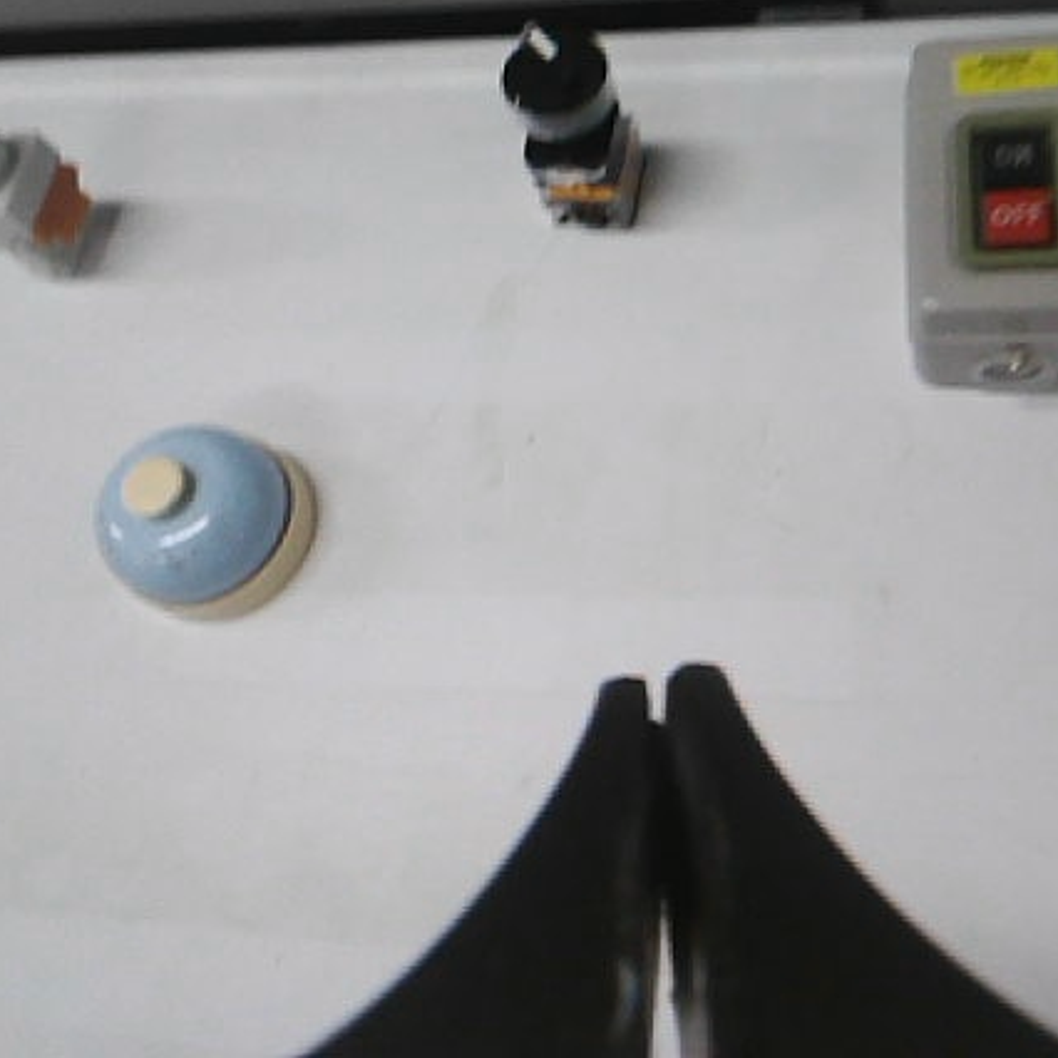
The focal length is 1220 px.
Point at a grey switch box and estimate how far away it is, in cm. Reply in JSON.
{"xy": [1012, 175], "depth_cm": 34.6}
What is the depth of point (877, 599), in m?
0.354
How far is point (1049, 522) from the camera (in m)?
0.355
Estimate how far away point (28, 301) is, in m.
0.459
